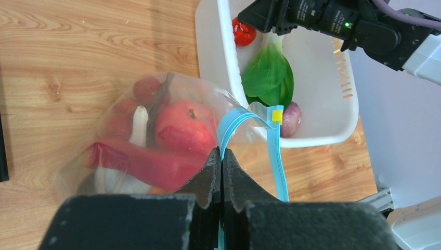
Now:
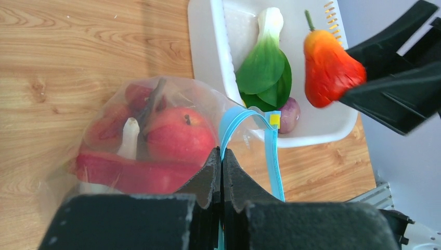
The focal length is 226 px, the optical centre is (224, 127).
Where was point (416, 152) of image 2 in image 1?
[417, 158]
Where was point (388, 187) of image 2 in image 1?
[389, 192]
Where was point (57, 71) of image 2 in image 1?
[72, 72]
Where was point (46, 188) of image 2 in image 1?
[58, 183]
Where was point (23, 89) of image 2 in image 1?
[40, 88]
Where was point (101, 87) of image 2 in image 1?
[112, 88]
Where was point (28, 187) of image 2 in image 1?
[42, 181]
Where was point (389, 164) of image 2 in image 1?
[390, 170]
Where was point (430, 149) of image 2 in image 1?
[431, 155]
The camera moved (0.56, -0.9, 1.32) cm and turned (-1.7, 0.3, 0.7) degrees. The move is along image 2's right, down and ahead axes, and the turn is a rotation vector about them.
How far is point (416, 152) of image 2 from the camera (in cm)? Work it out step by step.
Match in image 1: (417, 158)
Lens distortion: small
With the camera's turn undone = (417, 158) rotated by (1.7, -0.3, -0.7) degrees = (415, 149)
Disparity in y = 149 - 152 = -3 px, too small to triangulate
Depth by eye ≈ 64.5 cm
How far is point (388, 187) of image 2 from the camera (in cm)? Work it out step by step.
Match in image 1: (389, 192)
Lens distortion: small
With the camera's turn undone = (389, 192) rotated by (1.7, -0.3, -0.7) degrees = (387, 183)
Disparity in y = 183 - 187 = -4 px, too small to triangulate
Depth by eye ≈ 71.1 cm
